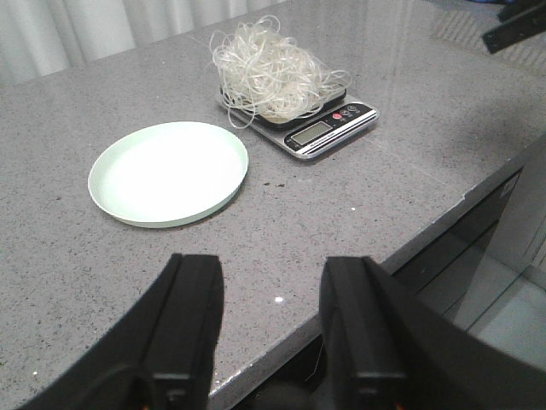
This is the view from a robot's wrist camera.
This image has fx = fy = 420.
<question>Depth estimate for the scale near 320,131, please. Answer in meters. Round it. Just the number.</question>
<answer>0.53</answer>
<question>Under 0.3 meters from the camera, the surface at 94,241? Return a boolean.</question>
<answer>false</answer>
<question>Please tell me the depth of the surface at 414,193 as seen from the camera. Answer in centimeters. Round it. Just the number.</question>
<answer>47</answer>
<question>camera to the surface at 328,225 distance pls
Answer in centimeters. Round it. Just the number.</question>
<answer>44</answer>
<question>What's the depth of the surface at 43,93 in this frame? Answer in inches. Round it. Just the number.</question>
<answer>27</answer>
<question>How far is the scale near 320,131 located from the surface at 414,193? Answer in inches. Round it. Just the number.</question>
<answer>5</answer>
